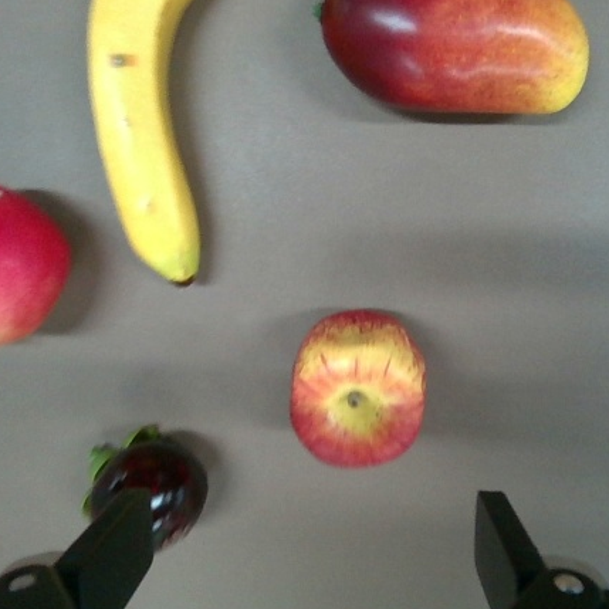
Q: Reading the picture downward from its upper edge, which comes last, the banana at pixel [139, 2] or the apple at pixel [358, 395]?
[A] the banana
[B] the apple
A: [B] the apple
Q: If I'm looking into the lens and want the banana at pixel [139, 2] moved next to the apple at pixel [358, 395], do I move it to my left or right?
[A] left
[B] right
A: [A] left
Q: Would moving the apple at pixel [358, 395] rightward in the camera view bring it horizontally closer to the banana at pixel [139, 2]?
[A] yes
[B] no
A: [B] no
